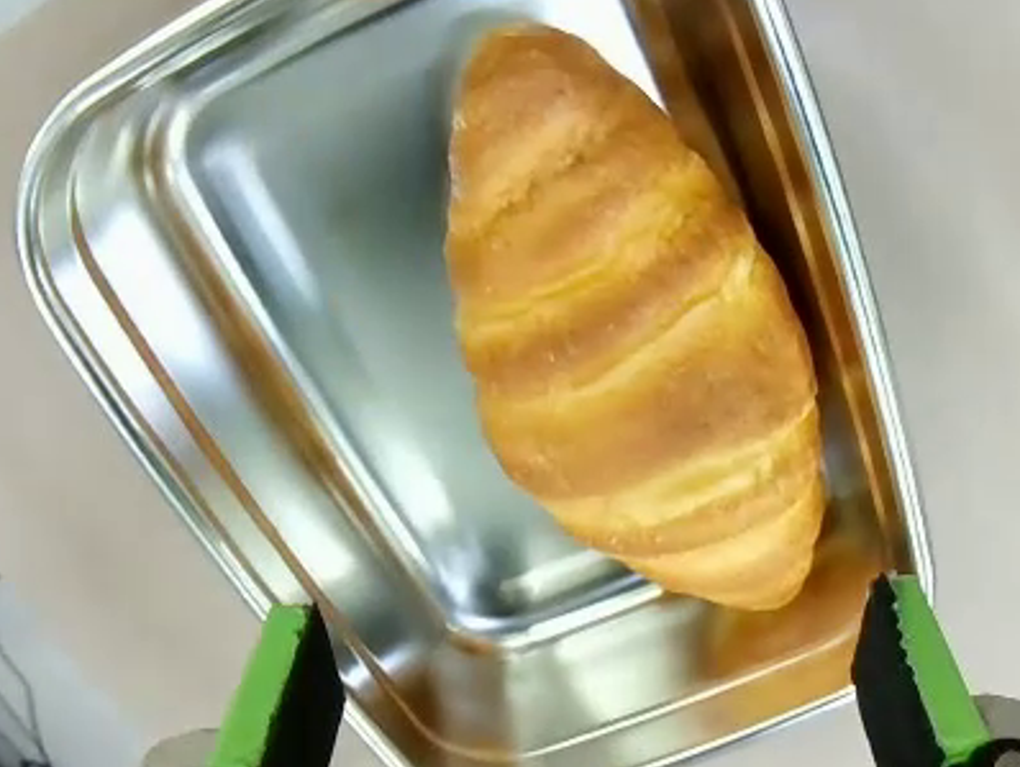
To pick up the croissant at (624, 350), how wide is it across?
2.4 inches
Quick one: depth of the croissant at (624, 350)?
6.5 inches
